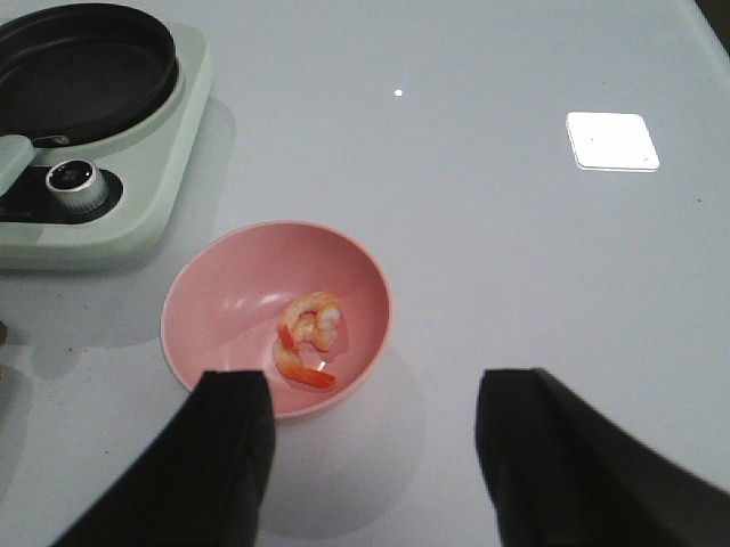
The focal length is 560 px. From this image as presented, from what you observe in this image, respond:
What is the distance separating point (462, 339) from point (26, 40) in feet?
1.425

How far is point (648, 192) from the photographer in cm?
47.1

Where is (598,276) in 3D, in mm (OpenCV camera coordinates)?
(175, 12, 418)

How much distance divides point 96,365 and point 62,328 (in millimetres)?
40

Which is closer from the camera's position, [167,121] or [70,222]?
[70,222]

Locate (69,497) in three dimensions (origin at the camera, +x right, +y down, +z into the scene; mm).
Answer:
(-167, 135, 323)

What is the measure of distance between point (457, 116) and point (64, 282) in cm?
36.0

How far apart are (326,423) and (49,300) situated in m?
0.218

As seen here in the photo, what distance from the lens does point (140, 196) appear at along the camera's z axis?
38.2 centimetres

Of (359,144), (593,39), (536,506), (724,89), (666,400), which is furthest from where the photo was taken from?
(593,39)

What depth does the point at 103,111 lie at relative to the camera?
43.4 cm

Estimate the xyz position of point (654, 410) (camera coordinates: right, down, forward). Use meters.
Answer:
(0.184, 0.095, 0.357)

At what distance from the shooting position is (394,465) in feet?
1.101

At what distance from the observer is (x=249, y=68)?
569mm

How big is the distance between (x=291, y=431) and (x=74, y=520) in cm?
12.8

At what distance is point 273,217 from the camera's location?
0.452 m

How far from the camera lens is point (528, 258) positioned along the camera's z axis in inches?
16.85

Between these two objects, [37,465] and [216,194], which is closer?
[37,465]

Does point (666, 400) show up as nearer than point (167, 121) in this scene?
Yes

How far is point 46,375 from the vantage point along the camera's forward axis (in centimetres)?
36.8

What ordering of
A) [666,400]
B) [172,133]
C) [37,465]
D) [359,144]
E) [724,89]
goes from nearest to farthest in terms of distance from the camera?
[37,465] → [666,400] → [172,133] → [359,144] → [724,89]

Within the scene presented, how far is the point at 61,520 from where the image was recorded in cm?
31.6

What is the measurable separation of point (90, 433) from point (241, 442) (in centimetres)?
31.1
